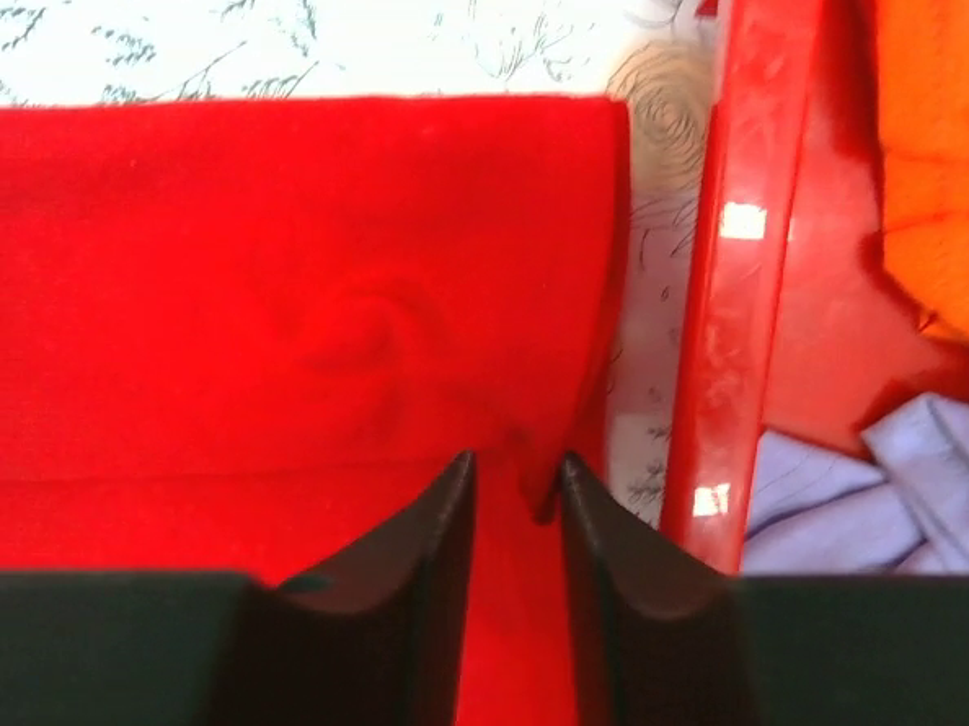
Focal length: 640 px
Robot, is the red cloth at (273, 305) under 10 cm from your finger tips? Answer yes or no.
yes

